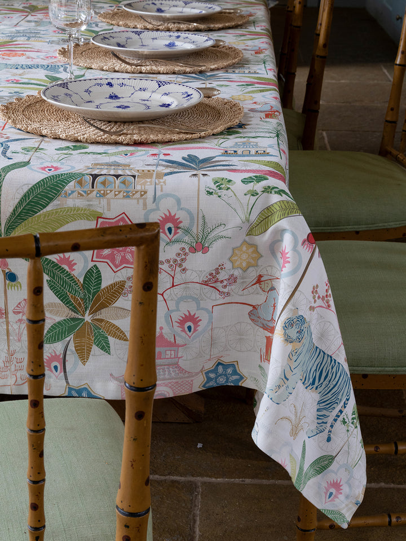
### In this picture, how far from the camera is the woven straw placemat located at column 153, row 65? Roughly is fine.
1.8m.

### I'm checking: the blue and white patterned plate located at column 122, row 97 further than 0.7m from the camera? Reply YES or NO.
YES.

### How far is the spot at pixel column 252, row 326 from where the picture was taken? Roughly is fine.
1.3m.

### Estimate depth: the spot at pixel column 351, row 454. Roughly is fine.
1.3m.

